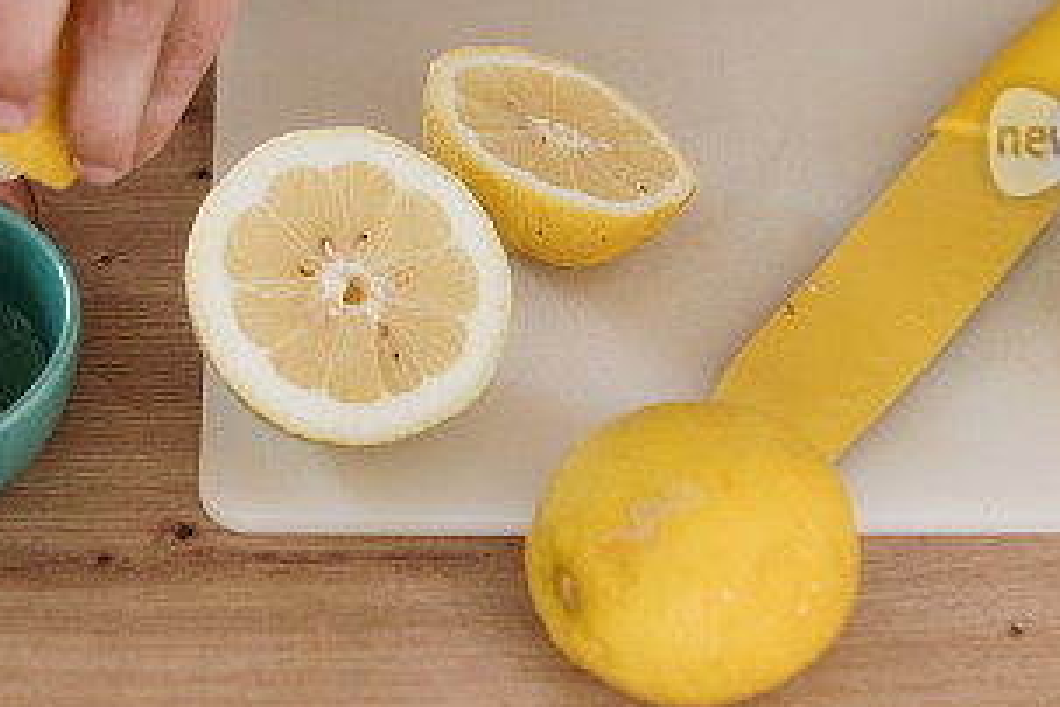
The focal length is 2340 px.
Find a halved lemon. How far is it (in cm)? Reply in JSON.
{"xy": [348, 288], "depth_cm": 53.3}
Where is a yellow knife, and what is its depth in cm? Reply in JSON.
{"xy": [932, 229], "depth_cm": 59.3}
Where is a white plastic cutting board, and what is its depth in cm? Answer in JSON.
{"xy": [767, 225], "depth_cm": 60.5}
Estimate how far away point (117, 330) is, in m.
0.580
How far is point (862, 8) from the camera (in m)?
0.673
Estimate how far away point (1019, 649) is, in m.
0.508
